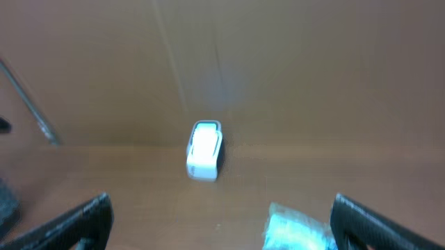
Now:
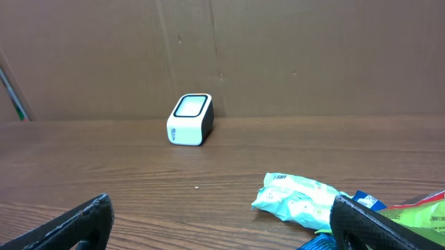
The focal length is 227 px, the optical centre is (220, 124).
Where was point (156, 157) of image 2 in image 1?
[180, 194]
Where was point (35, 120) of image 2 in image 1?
[63, 143]
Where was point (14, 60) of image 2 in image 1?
[39, 95]
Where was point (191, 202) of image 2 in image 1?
[215, 242]
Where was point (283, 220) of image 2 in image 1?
out of view
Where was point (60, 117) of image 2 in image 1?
[85, 141]
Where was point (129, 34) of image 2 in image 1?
[144, 77]
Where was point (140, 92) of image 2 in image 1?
[156, 123]
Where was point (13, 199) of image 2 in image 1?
hidden
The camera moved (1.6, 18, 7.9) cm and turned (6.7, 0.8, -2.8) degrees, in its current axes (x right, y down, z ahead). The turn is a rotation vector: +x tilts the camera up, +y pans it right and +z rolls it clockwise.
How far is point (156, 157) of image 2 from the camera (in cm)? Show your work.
In image 1: (180, 194)
Lens distortion: small
With the camera's turn undone = (180, 194) rotated by (-6.7, -0.8, 2.8) degrees = (171, 222)
Disparity in y = 222 - 157 = 65 px
Pixels from centre = 222 - 124 = 98 px
Depth = (focal length * move down - pixels from centre * move ahead) / disparity = (227 * 18 - 98 * 7.9) / 65 = (4086 - 774.2) / 65 = 3311.8 / 65 = 51.0 cm
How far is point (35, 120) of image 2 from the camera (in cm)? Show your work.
In image 1: (63, 143)
Lens distortion: small
With the camera's turn undone = (63, 143) rotated by (-6.7, -0.8, 2.8) degrees = (54, 162)
Disparity in y = 162 - 120 = 42 px
Pixels from centre = 162 - 124 = 38 px
Depth = (focal length * move down - pixels from centre * move ahead) / disparity = (227 * 18 - 38 * 7.9) / 42 = (4086 - 300.2) / 42 = 3785.8 / 42 = 90.1 cm
